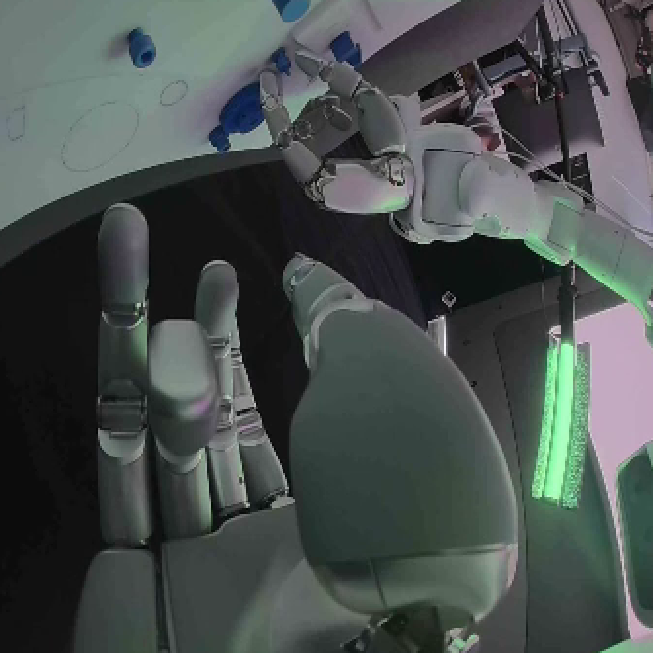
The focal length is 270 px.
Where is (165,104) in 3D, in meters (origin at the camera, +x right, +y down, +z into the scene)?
(-0.124, -0.148, 0.160)

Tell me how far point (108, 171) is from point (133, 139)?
3.6 cm

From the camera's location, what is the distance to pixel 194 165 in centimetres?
31.9

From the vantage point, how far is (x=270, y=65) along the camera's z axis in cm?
20.6

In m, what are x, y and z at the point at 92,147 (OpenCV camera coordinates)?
(-0.173, -0.116, 0.134)

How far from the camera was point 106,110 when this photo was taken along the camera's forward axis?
0.118 meters

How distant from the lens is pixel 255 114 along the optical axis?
9.56 inches

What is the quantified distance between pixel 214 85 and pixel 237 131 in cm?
7.1

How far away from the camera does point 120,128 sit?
142 millimetres

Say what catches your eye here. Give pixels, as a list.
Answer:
- board (67,4)

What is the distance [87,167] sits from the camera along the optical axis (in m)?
0.144

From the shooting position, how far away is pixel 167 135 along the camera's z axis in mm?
197

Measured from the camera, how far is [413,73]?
445 millimetres
